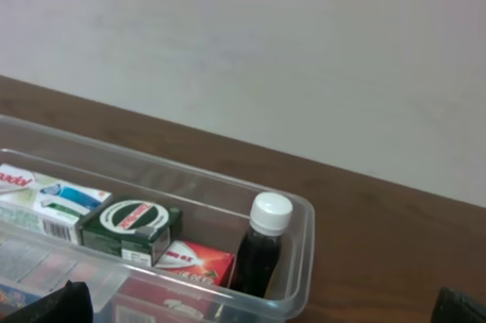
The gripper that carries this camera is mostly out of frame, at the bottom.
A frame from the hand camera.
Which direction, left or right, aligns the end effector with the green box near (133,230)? left
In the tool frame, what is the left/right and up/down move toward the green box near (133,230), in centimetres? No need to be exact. left by 10 centimetres and down by 8 centimetres
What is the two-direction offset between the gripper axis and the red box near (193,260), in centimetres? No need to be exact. left by 6 centimetres and down by 11 centimetres
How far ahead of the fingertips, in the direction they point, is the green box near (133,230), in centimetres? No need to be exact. roughly 16 centimetres
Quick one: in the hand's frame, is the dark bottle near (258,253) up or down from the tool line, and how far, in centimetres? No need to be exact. down by 8 centimetres
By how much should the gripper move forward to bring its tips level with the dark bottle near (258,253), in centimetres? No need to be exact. roughly 14 centimetres
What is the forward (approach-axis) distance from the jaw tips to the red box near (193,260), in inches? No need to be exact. roughly 7 inches
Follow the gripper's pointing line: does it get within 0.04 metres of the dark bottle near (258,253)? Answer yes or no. no
